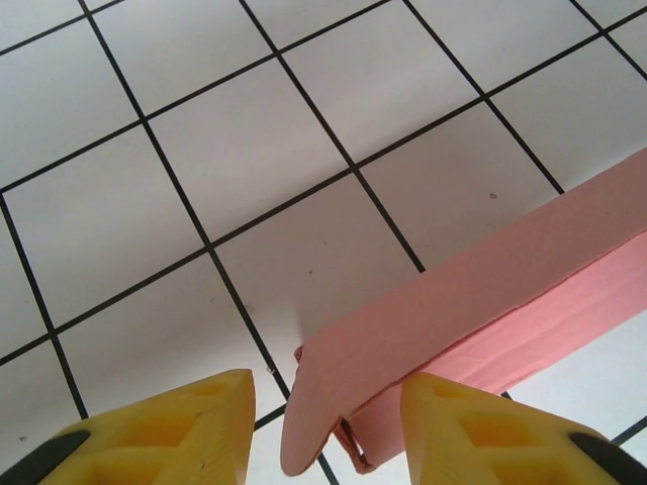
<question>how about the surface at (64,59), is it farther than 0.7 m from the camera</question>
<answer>No</answer>
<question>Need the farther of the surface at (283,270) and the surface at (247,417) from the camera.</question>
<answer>Looking at the surface at (283,270) and the surface at (247,417), the one further back is the surface at (283,270).</answer>
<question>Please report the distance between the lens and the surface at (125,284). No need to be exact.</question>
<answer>Looking through the camera, the surface at (125,284) is about 0.23 m away.</answer>
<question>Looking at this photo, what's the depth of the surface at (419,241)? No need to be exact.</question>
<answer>In camera coordinates, the surface at (419,241) has a depth of 0.23 m.</answer>
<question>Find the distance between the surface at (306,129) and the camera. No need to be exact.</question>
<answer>In this image, the depth of the surface at (306,129) is roughly 0.26 m.</answer>
